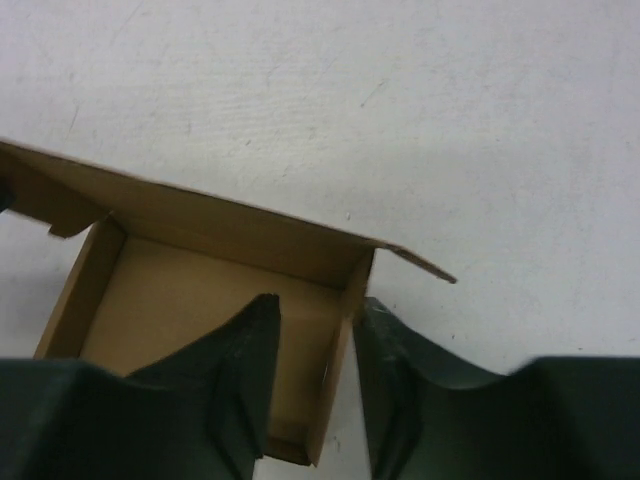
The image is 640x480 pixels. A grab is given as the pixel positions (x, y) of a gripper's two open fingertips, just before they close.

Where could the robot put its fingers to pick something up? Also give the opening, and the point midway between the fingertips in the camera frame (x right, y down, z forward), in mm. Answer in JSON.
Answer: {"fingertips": [[411, 296], [417, 234]], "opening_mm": 25, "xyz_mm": [38, 10, 156]}

